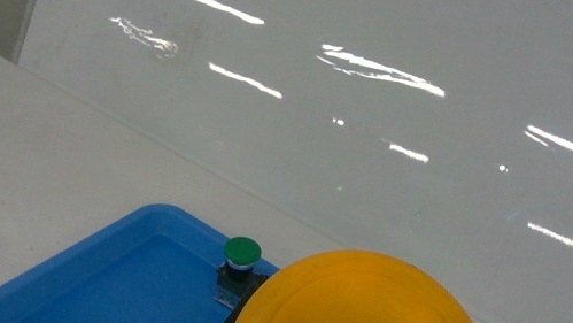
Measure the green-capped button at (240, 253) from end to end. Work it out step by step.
Actual size ≈ 3.6 cm
Edge pixels: (224, 253), (261, 253)
Size in pixels = 261 - 224 = 37 px
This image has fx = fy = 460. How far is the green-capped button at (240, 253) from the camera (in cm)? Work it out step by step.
Depth = focal length · actual size / size in pixels = 460 · 3.6 / 37 = 44.8 cm
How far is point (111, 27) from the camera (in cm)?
77.2
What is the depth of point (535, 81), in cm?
53.3
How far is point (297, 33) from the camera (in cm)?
64.2
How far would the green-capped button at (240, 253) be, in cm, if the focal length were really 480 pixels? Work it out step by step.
Depth = focal length · actual size / size in pixels = 480 · 3.6 / 37 = 46.7 cm
